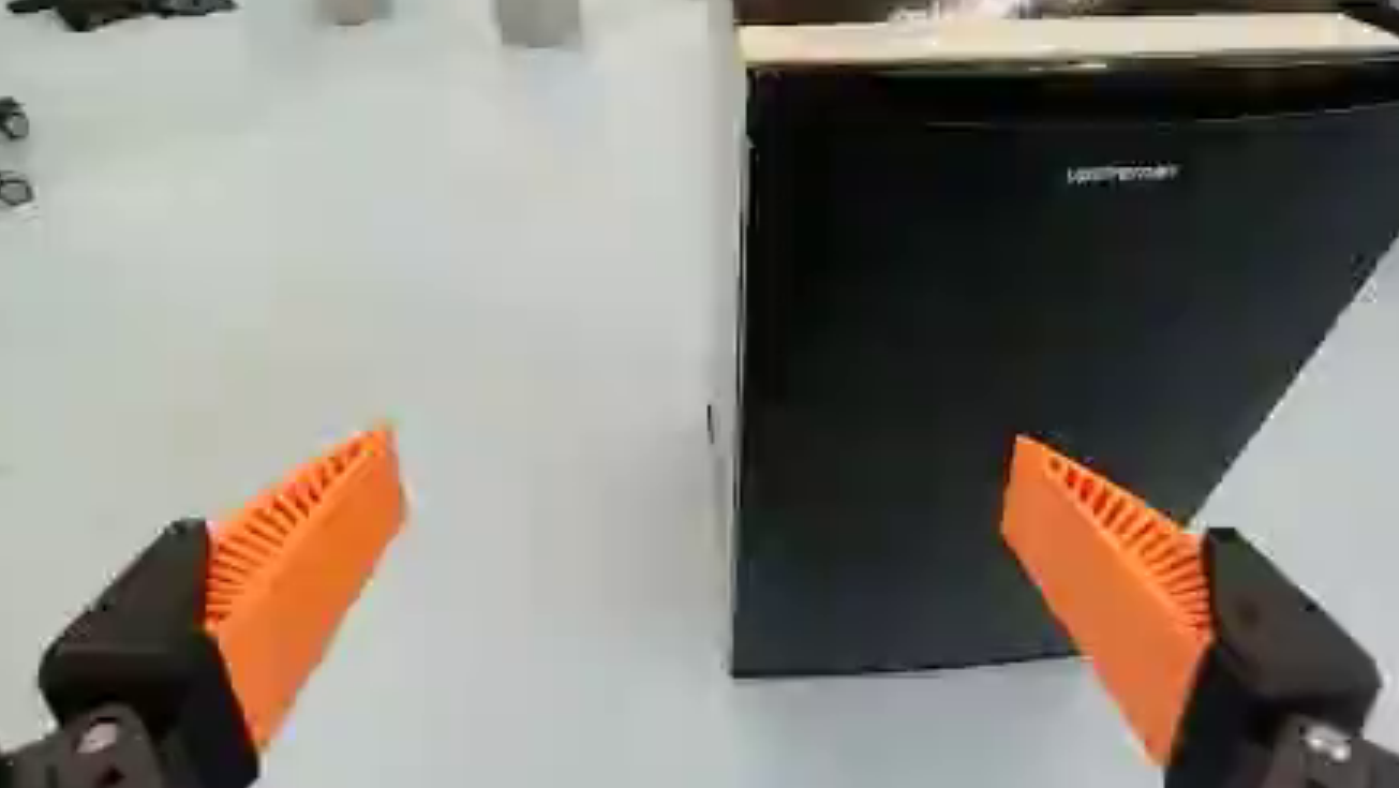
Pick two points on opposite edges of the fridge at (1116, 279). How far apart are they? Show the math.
Real size ≈ 47.2 cm
Edge pixels: (725, 279), (1365, 279)
Apparent size = 1365 - 725 = 640 px
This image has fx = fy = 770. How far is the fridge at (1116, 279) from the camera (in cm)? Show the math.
Depth = focal length × real size / apparent size = 770 × 47.2 / 640 = 56.8 cm
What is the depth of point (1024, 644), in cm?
93.4
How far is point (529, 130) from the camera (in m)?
1.914
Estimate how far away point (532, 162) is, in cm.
180.1
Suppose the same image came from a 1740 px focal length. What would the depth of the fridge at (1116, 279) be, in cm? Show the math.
Depth = focal length × real size / apparent size = 1740 × 47.2 / 640 = 128.3 cm
